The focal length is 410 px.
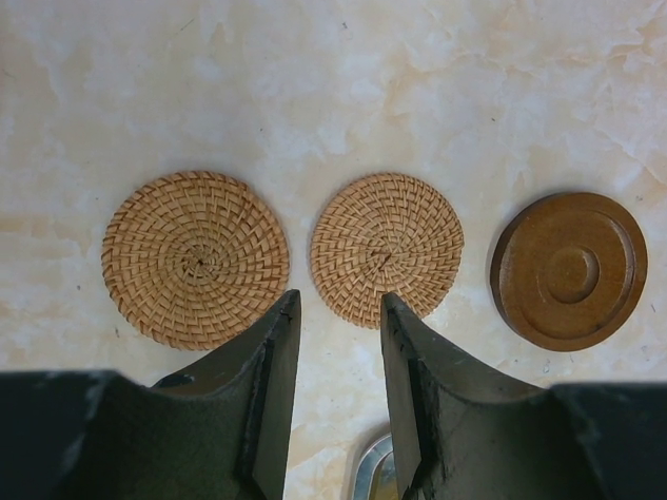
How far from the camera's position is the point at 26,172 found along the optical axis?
0.232 metres

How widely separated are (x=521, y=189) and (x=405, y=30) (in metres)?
0.125

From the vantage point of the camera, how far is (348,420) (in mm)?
279

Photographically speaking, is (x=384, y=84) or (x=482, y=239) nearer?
(x=384, y=84)

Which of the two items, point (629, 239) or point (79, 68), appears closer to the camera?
point (79, 68)

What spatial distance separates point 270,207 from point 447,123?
0.122 metres

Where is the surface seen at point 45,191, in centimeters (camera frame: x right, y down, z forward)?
(-16.4, -3.3, 23.5)

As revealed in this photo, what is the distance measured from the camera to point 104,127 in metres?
0.234

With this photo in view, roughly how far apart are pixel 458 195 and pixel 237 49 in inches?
6.33

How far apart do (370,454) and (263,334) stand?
21.4 cm

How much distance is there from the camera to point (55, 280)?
242 mm

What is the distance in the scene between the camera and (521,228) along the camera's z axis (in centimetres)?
26.4

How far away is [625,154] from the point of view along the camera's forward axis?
27.5 cm

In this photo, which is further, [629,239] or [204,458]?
[629,239]

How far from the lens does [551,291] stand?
0.277 metres

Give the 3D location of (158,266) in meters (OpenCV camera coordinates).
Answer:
(-0.104, 0.010, 0.244)

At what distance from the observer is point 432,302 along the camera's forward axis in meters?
0.269

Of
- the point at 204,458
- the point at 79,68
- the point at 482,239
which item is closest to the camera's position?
the point at 204,458

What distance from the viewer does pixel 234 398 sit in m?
0.063

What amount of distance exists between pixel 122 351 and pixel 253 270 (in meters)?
0.096

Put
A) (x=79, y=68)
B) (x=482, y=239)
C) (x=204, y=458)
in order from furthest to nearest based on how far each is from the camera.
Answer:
1. (x=482, y=239)
2. (x=79, y=68)
3. (x=204, y=458)

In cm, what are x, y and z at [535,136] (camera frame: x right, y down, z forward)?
(13.2, -7.4, 26.6)

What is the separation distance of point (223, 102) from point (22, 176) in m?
0.120
